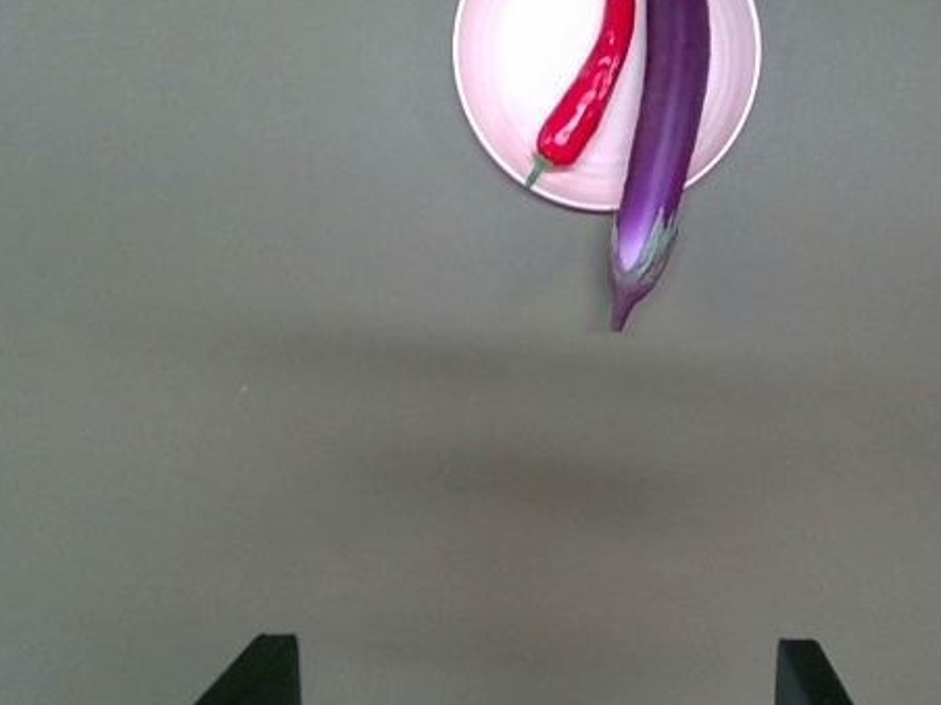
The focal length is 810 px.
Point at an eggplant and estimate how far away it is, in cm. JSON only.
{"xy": [643, 234], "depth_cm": 49.6}
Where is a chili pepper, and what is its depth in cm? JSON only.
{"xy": [570, 126], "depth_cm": 51.7}
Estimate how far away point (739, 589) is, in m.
0.615
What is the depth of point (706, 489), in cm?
59.9
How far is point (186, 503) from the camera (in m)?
0.586
